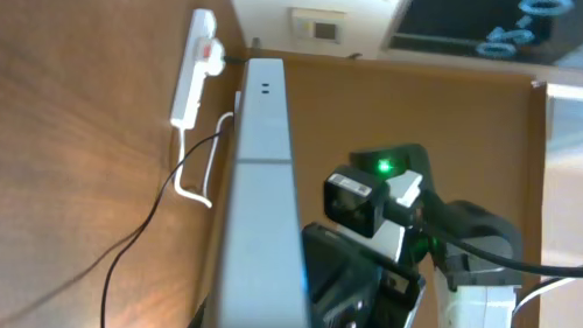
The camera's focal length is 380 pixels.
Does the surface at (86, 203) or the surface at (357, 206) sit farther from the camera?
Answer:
the surface at (86, 203)
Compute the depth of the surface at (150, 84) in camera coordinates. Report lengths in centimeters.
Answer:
about 51.3cm
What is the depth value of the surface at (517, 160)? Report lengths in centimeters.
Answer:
about 97.1cm
